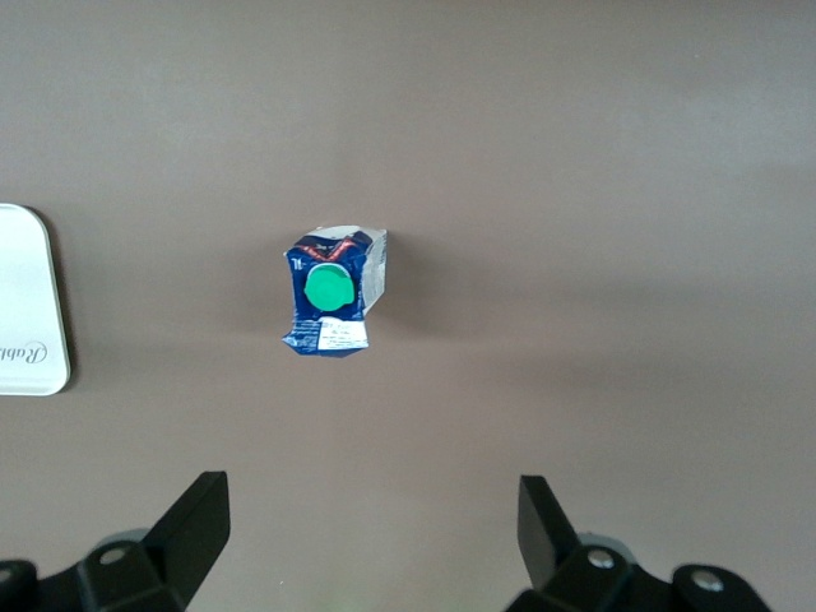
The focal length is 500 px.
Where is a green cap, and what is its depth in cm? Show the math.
Position in the image: (329, 287)
Edges: (317, 265), (338, 307)
Size in the image = √((338 - 317)² + (307 - 265)²) = 47 px
Real size ≈ 3.3 cm
Distance from the camera = focal length × real size / size in the image = 500 × 3.3 / 47 = 35.1 cm
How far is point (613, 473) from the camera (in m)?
0.599
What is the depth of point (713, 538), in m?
0.620
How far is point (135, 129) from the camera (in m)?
0.508
